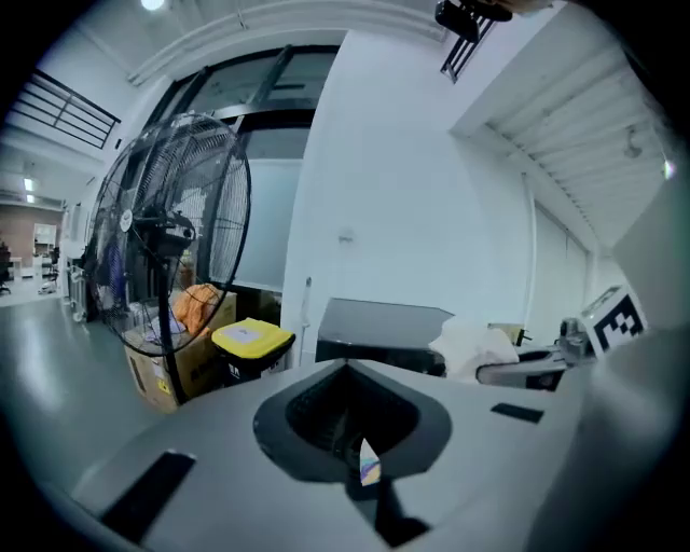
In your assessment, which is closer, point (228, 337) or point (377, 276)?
point (228, 337)

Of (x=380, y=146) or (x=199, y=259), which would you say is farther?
(x=199, y=259)

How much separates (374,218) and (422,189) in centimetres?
44.7

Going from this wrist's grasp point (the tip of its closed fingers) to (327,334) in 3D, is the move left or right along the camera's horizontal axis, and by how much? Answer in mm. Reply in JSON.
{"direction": "left", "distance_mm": 41}

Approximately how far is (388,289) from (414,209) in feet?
1.959

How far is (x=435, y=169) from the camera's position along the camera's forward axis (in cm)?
103.1

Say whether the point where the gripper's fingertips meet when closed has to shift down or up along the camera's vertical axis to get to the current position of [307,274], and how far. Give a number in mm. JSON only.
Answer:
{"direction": "up", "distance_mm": 88}

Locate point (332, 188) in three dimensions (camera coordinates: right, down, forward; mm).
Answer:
(-65, -623, 1023)

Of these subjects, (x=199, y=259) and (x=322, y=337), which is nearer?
(x=322, y=337)

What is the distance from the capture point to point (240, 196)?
1.339 metres

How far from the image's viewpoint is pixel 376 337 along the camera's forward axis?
0.363m

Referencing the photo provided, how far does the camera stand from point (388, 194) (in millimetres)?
1036

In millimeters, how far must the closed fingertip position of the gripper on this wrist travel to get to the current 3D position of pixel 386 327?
366

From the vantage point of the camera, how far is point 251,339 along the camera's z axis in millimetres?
802

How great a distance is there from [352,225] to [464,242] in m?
0.881

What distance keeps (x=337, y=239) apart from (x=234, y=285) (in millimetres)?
1113

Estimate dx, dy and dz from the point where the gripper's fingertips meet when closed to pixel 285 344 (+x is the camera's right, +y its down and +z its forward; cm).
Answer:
(-35.2, 33.9, 81.0)

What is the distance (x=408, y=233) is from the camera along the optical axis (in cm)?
105.9

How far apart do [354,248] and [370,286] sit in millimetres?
272

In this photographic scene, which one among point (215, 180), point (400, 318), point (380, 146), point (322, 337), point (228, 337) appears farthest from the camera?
point (215, 180)

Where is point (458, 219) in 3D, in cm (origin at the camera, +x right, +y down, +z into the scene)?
(89.9, -46.6, 106.3)

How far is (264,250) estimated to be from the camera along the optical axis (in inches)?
54.30

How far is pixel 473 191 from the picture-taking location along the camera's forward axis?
1.053 meters

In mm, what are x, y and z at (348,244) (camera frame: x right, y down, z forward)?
(43, -233, 1054)

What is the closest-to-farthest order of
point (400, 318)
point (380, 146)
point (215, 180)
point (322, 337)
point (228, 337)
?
point (322, 337), point (400, 318), point (228, 337), point (380, 146), point (215, 180)

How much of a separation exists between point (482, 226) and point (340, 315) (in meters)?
1.409

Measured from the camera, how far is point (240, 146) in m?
1.329
